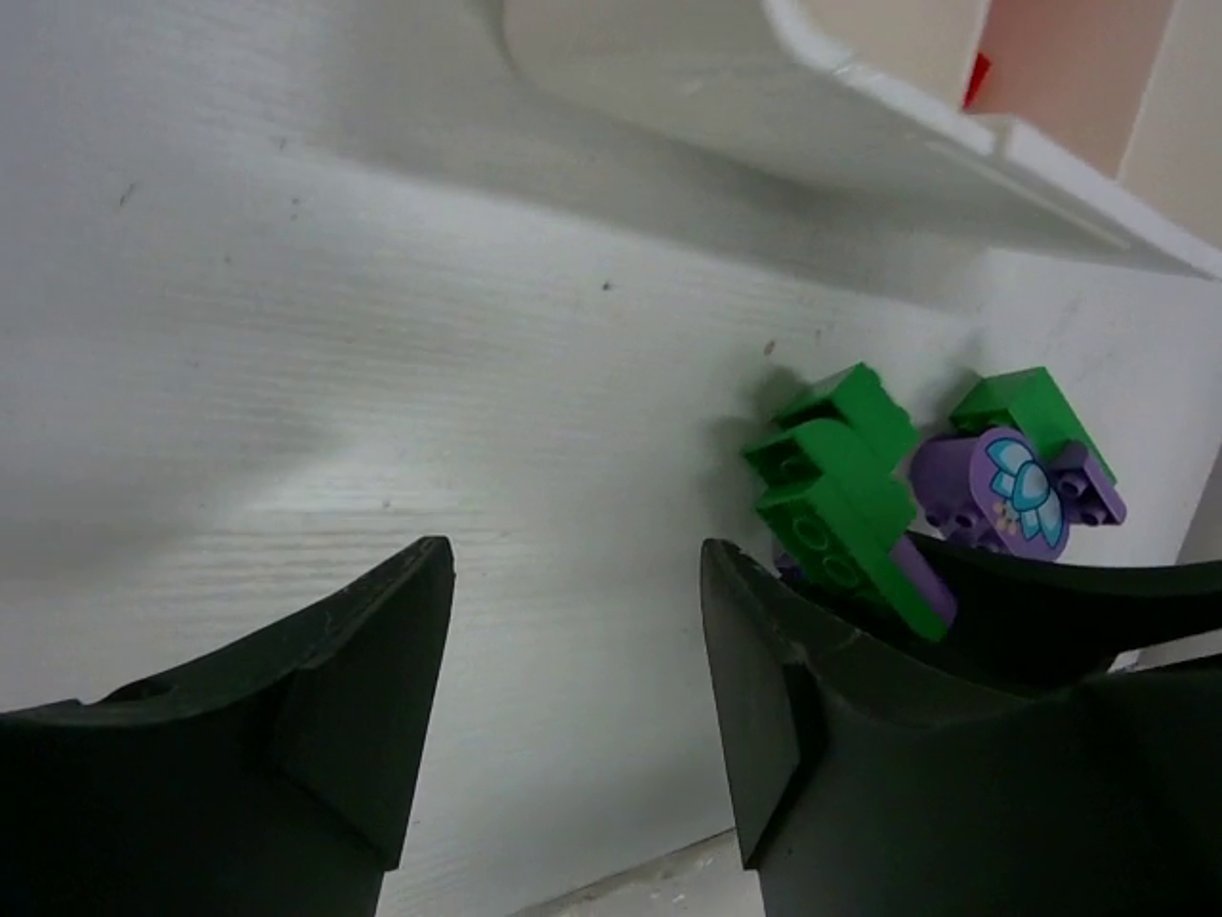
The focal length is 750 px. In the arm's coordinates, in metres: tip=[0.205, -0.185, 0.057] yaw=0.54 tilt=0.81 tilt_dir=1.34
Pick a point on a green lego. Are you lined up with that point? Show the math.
Green lego: at (846, 484)
Where the gripper would land if lowered straight down: (465, 474)
Offset right in the image ≈ 0.107 m
Offset up in the image ≈ -0.016 m
Image right, in the arm's axes = (cos(yaw), sin(yaw)) = (cos(0.54), sin(0.54)) = (0.858, 0.514)
Image up, in the arm's axes = (-sin(yaw), cos(yaw)) = (-0.514, 0.858)
Move = offset right · image right + offset up · image up = 0.107 · (0.858, 0.514) + (-0.016) · (-0.514, 0.858) = (0.100, 0.041) m
New position = tip + move = (0.205, -0.185) + (0.100, 0.041) = (0.305, -0.144) m
Length of the move = √(0.100² + 0.041²) = 0.108 m
Lined up (within 0.02 m)? 0.108 ≥ 0.02, so no
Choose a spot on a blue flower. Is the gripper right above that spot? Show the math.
Blue flower: at (1009, 488)
Where the gripper would land if lowered straight down: (465, 474)
Offset right in the image ≈ 0.214 m
Offset up in the image ≈ -0.043 m
Image right, in the arm's axes = (cos(yaw), sin(yaw)) = (cos(0.54), sin(0.54)) = (0.858, 0.514)
Image up, in the arm's axes = (-sin(yaw), cos(yaw)) = (-0.514, 0.858)
Move = offset right · image right + offset up · image up = 0.214 · (0.858, 0.514) + (-0.043) · (-0.514, 0.858) = (0.206, 0.073) m
New position = tip + move = (0.205, -0.185) + (0.206, 0.073) = (0.411, -0.112) m
Length of the move = √(0.206² + 0.073²) = 0.219 m
Lined up (within 0.02 m)? 0.219 ≥ 0.02, so no
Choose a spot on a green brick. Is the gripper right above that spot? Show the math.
Green brick: at (1022, 405)
Where the gripper would land if lowered straight down: (465, 474)
Offset right in the image ≈ 0.231 m
Offset up in the image ≈ -0.014 m, ignoring height (the point only appears above the landing spot because of the viewpoint)
Image right, in the arm's axes = (cos(yaw), sin(yaw)) = (cos(0.54), sin(0.54)) = (0.858, 0.514)
Image up, in the arm's axes = (-sin(yaw), cos(yaw)) = (-0.514, 0.858)
Move = offset right · image right + offset up · image up = 0.231 · (0.858, 0.514) + (-0.014) · (-0.514, 0.858) = (0.205, 0.107) m
New position = tip + move = (0.205, -0.185) + (0.205, 0.107) = (0.410, -0.078) m
Length of the move = √(0.205² + 0.107²) = 0.231 m
Lined up (within 0.02 m)? 0.231 ≥ 0.02, so no
